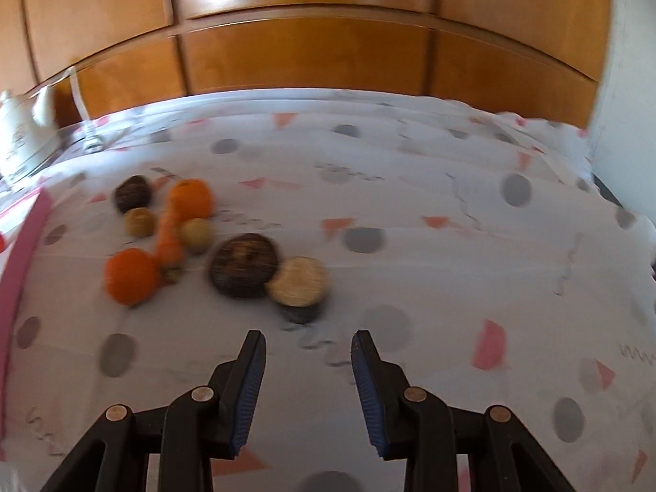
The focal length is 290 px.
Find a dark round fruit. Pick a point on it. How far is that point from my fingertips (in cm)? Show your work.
Where the fingertips would meet: pixel (310, 341), depth ≈ 12.9 cm
Dark round fruit: pixel (243, 264), depth ≈ 16.7 cm
Forward = object depth − fingertip depth = 16.7 − 12.9 = 3.8 cm
Right of the fingertips ≈ -3.8 cm
Down from the fingertips ≈ -3.4 cm
Total distance = √(forward² + right² + down²) = √(3.8² + (-3.8)² + (-3.4)²) = 6.4 cm
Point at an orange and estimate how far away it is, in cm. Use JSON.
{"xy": [132, 279], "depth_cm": 15.6}
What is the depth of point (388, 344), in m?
0.153
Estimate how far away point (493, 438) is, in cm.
5.2
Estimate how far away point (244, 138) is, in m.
0.312
